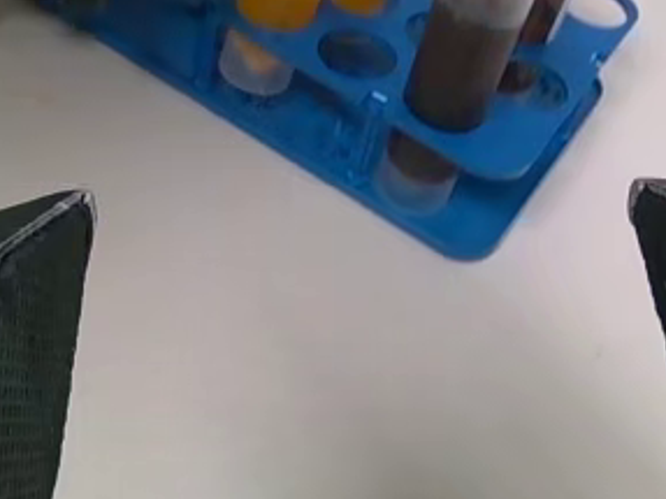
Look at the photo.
<question>What is the depth value of pixel [555, 105]?
A) 1117 mm
B) 732 mm
C) 479 mm
D) 314 mm</question>
<answer>D</answer>
<question>Distance of pixel [321, 416] from camera < 200 mm?
A) No
B) Yes</question>
<answer>A</answer>
<question>Compute the depth of pixel [572, 59] in camera coordinates.
A) 143 mm
B) 95 mm
C) 326 mm
D) 216 mm</question>
<answer>C</answer>
<question>dist pixel [527, 483] to pixel [572, 59]?
A) 148 mm
B) 71 mm</question>
<answer>A</answer>
